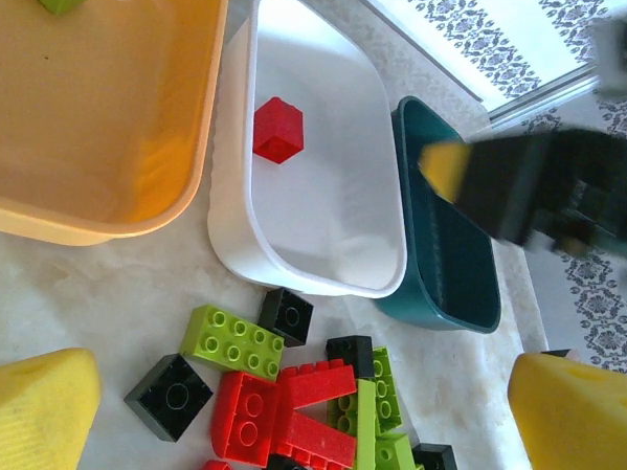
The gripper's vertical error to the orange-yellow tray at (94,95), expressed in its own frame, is 30 mm up.
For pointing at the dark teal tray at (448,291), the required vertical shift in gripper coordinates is down.
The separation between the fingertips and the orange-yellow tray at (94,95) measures 241 mm.
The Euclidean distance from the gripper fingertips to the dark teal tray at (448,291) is 419 mm.
